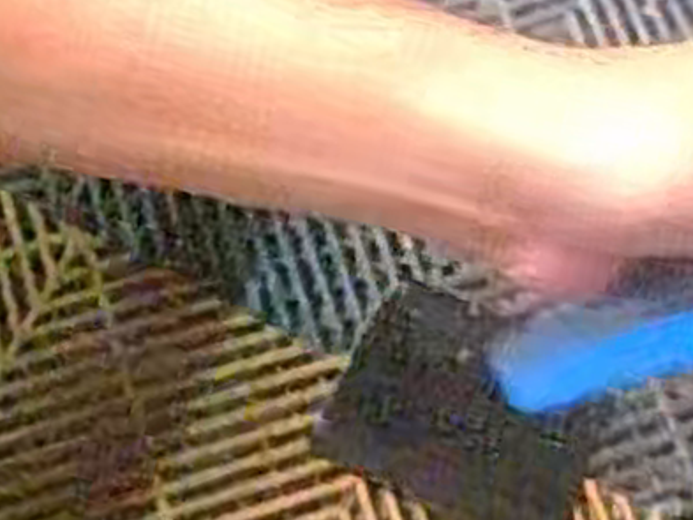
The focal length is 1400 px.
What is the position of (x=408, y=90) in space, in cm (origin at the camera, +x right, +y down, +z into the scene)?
(1.3, -3.7, 30.5)

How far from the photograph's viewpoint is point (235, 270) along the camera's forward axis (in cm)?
77.7

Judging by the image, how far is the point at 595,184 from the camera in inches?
11.82

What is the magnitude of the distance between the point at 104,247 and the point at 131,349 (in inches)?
2.32

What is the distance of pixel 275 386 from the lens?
76.3cm

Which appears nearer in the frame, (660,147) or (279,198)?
(660,147)

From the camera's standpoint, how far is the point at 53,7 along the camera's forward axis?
31.7 cm

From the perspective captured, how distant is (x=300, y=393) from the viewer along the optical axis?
2.501 ft

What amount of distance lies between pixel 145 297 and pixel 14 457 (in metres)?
0.11

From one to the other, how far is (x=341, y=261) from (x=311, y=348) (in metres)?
0.05

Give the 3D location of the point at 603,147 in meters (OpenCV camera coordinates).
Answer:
(0.055, -0.024, 0.296)

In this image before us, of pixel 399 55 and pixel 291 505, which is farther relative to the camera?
pixel 291 505

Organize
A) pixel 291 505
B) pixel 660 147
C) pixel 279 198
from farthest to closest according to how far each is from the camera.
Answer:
pixel 291 505
pixel 279 198
pixel 660 147

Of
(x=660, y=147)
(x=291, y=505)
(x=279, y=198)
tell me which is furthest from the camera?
(x=291, y=505)

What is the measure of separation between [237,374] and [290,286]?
0.185 ft

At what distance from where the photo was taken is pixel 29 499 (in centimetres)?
74.2

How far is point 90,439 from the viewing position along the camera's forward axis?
0.76m

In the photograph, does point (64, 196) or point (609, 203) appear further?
point (64, 196)

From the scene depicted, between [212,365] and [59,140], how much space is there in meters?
0.44

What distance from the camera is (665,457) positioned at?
74.7cm

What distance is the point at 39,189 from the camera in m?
0.78

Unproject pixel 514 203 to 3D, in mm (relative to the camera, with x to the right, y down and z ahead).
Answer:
(37, -13, 309)

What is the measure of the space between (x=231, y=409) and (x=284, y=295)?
2.71 inches
